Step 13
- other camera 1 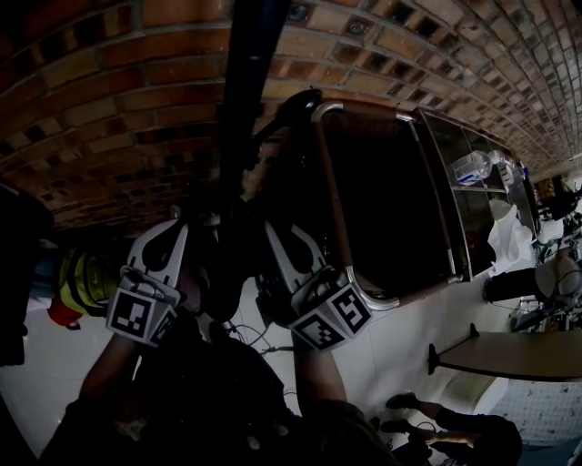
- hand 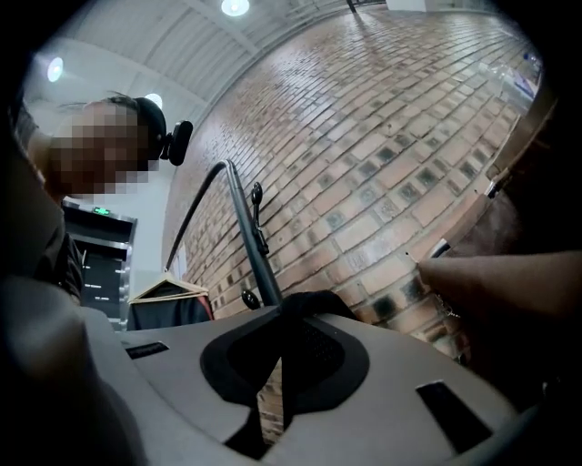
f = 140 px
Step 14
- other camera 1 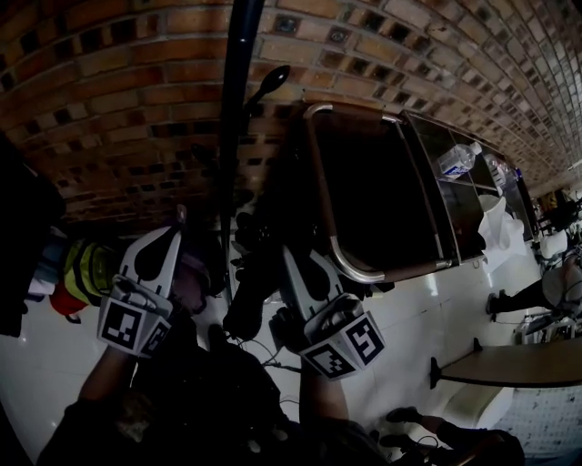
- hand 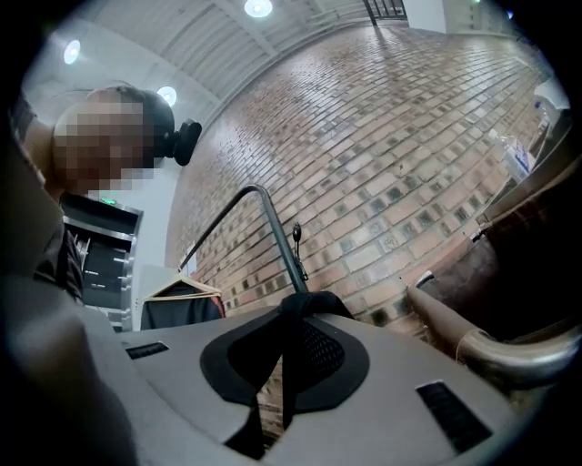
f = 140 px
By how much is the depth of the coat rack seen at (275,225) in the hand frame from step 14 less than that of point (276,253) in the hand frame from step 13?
129 mm
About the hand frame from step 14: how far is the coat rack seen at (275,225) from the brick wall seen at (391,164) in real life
474 mm
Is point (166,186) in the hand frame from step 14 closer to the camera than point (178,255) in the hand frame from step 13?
no
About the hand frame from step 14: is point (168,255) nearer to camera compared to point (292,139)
no
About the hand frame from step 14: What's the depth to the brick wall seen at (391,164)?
411 mm
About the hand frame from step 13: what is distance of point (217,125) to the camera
1354 mm
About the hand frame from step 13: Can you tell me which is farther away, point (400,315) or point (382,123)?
point (382,123)
